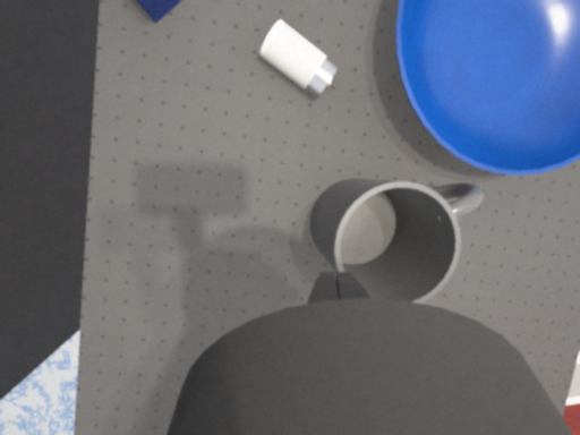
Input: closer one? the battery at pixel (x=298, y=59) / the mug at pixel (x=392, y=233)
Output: It's the battery.
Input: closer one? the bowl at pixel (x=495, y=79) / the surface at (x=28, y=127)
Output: It's the bowl at pixel (x=495, y=79).
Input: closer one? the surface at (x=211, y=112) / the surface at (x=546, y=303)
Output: It's the surface at (x=211, y=112).
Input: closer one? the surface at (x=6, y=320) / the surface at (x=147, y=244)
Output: It's the surface at (x=147, y=244).
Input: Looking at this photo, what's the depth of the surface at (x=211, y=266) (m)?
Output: It's about 0.259 meters away.
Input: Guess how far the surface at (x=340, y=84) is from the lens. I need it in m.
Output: Roughly 0.249 meters from the viewpoint.
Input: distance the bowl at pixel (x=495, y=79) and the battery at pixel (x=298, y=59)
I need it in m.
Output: About 0.157 meters apart.
